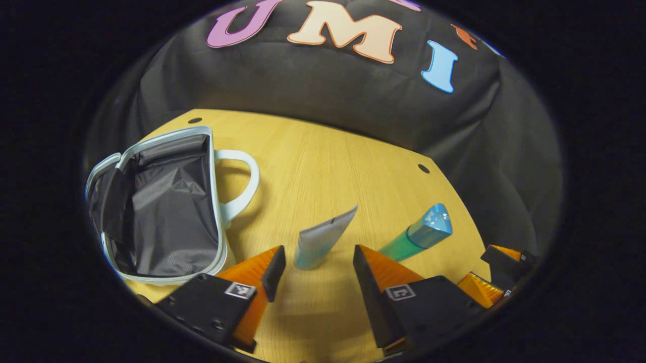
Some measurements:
Q1. Looking at this photo, what's the depth of the spot at (437,277)? Roughly is fine. Write numbers in words.
A1. Six centimetres

Q2. how far away is the spot at (293,165) from the camera in this shot
Roughly is fine. Write numbers in words.
A2. Thirty-three centimetres

Q3. Which has the larger distance to the camera, the spot at (385,101) or the spot at (276,228)?
A3. The spot at (385,101)

Q4. Depth reading at the spot at (318,101)? Roughly is fine. Write numbers in words.
A4. Forty-seven centimetres

